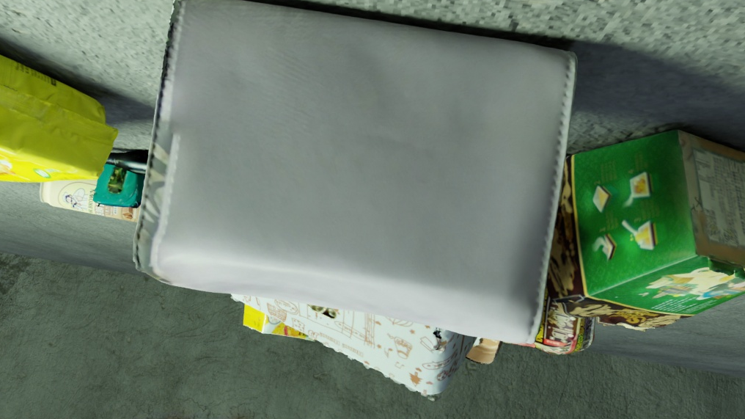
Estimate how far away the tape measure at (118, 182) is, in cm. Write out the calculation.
Opposite edges: (96, 181), (142, 193)
Real span ≈ 4.9 cm
Apparent span = √((142 − 96)² + (193 − 181)²) = 48 px
Focal length ≈ 670 px
Depth = focal length × real span ÷ apparent span = 670 × 4.9 ÷ 48 = 68.4 cm
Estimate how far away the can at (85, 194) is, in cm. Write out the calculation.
Opposite edges: (40, 185), (139, 203)
Real span ≈ 11.4 cm
Apparent span = √((139 − 40)² + (203 − 185)²) = 101 px
Depth = focal length × real span ÷ apparent span = 670 × 11.4 ÷ 101 = 75.6 cm
